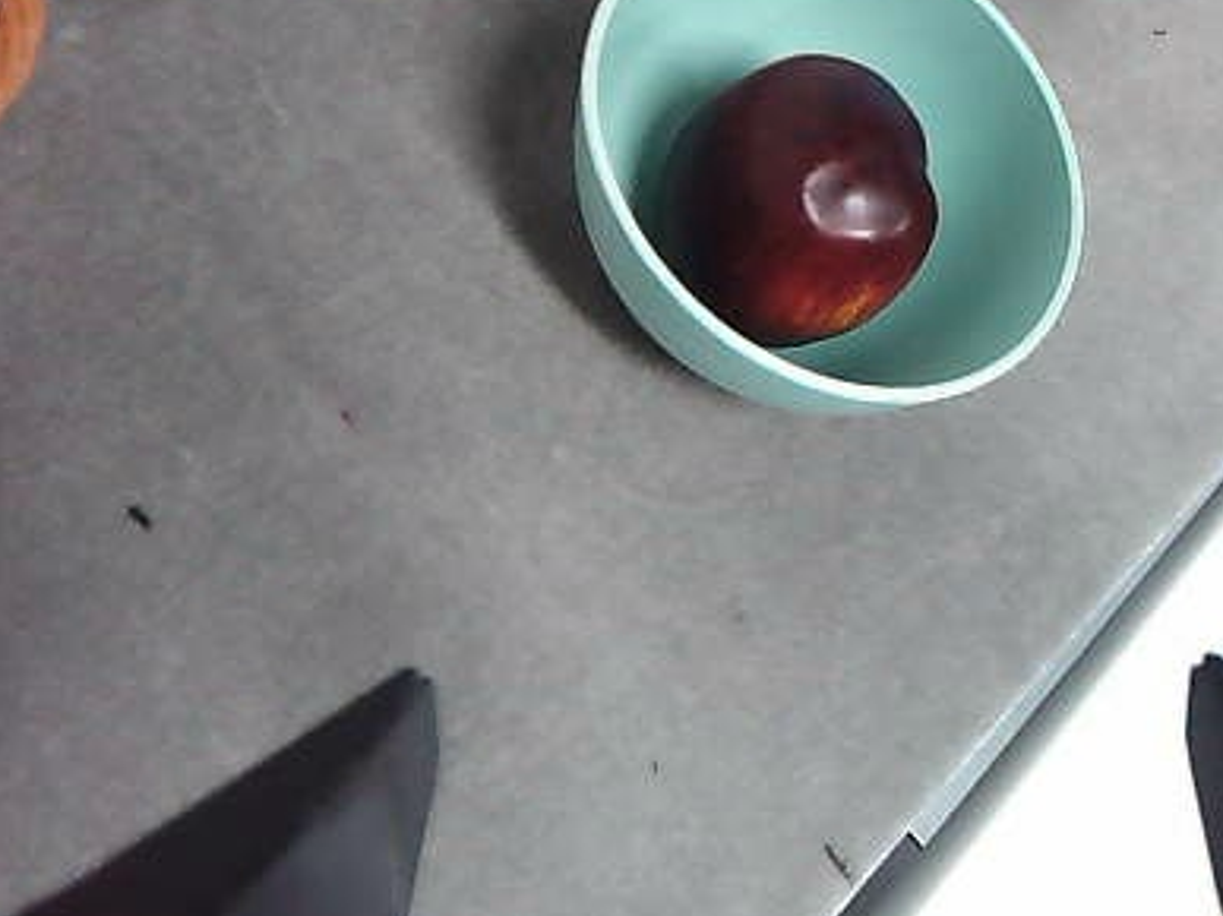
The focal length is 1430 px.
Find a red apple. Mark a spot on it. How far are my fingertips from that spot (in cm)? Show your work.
Where the fingertips would meet: pixel (828, 703), depth ≈ 12.3 cm
Red apple: pixel (797, 191), depth ≈ 30.0 cm
Forward = object depth - fingertip depth = 30.0 - 12.3 = 17.7 cm
Right of the fingertips ≈ -0.5 cm
Down from the fingertips ≈ -6.5 cm
Straight-line distance = √(forward² + right² + down²) = √(17.7² + (-0.5)² + (-6.5)²) = 18.9 cm
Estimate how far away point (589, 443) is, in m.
0.32
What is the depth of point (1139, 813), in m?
0.35
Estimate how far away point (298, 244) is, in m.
0.31
